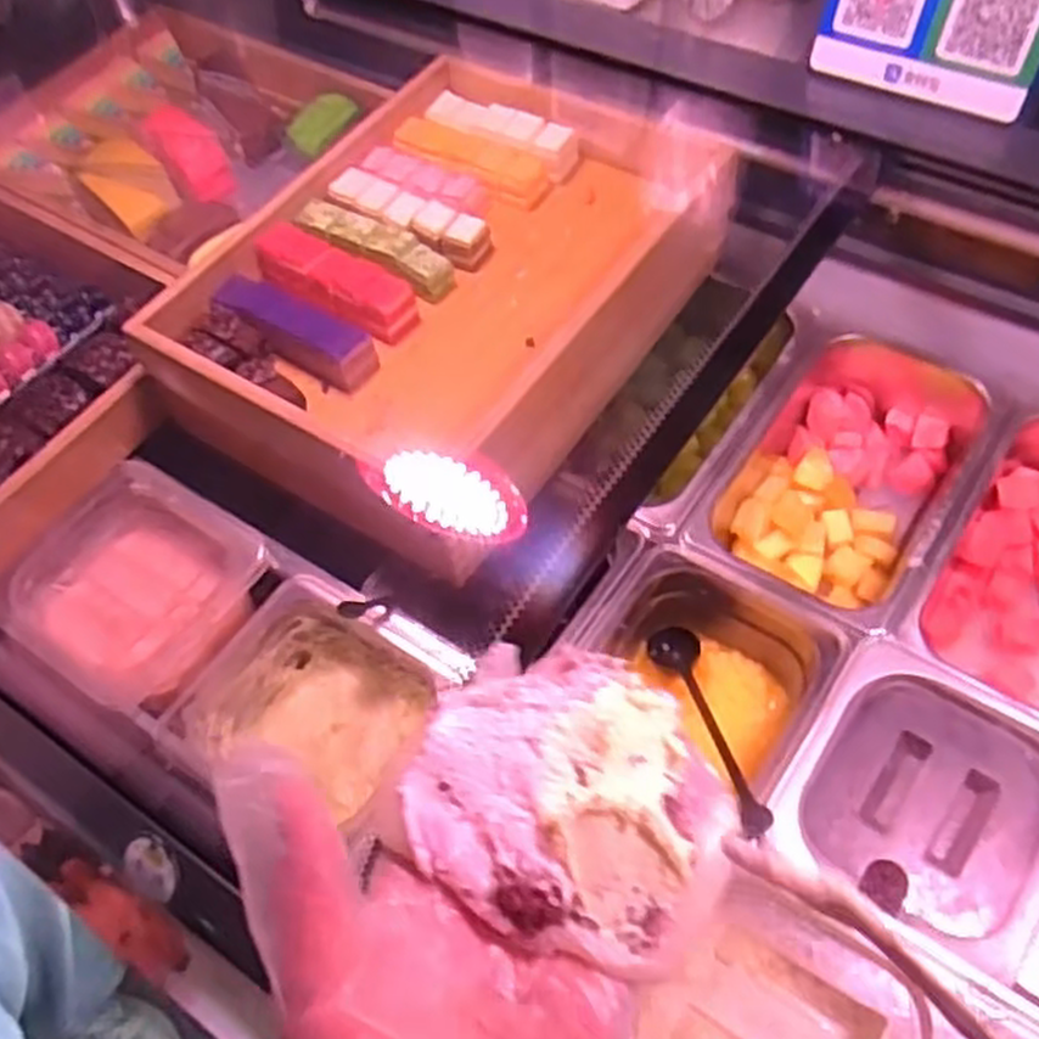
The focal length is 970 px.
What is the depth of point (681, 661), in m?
0.660
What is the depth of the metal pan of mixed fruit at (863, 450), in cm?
79.1
